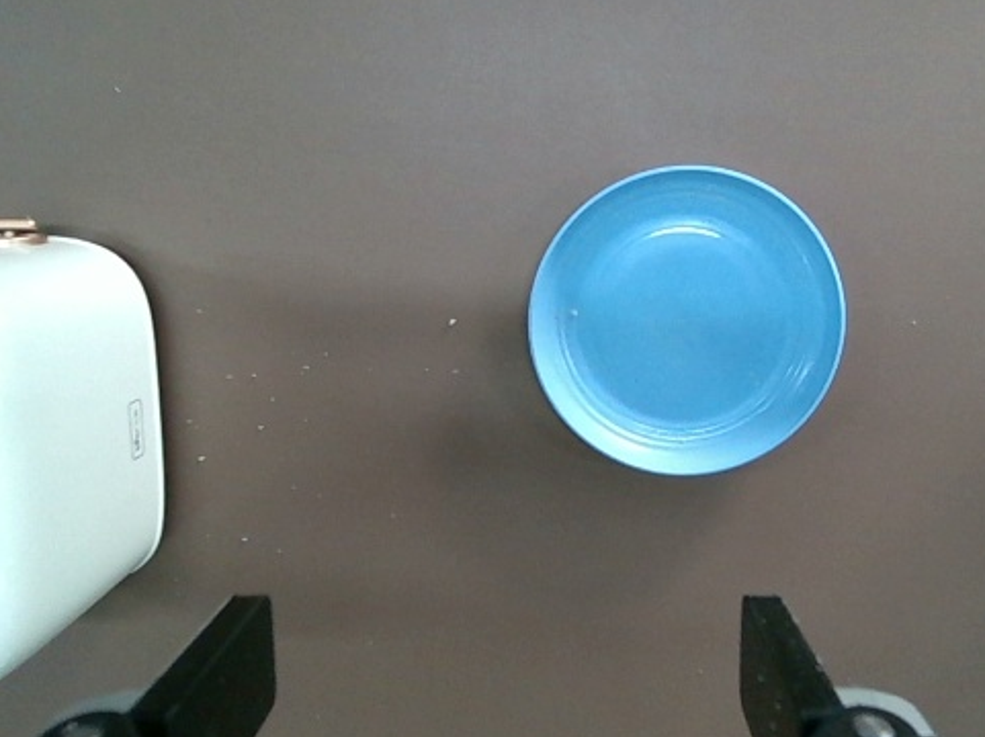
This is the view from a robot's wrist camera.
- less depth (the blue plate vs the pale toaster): The pale toaster
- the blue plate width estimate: 200 millimetres
